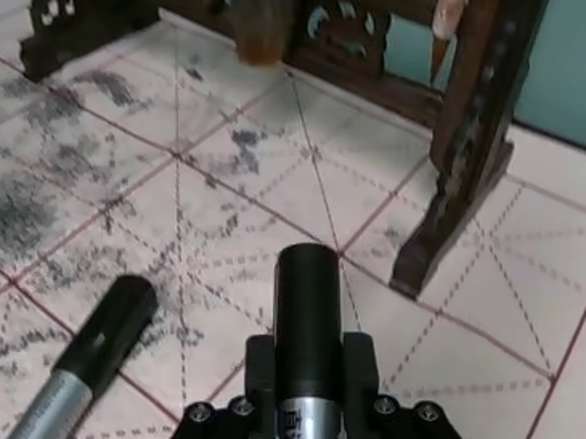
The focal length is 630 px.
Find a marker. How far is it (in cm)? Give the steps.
Position in the image: (95, 354)
Edge pixels: (32, 402), (73, 430)
Span in pixels = √((73 − 32)² + (430 − 402)²) = 50 px
Actual span ≈ 1.7 cm
Depth = focal length × actual span / span in pixels = 630 × 1.7 / 50 = 21.4 cm
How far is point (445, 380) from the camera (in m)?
0.238
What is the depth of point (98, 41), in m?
0.396
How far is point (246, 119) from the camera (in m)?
0.351
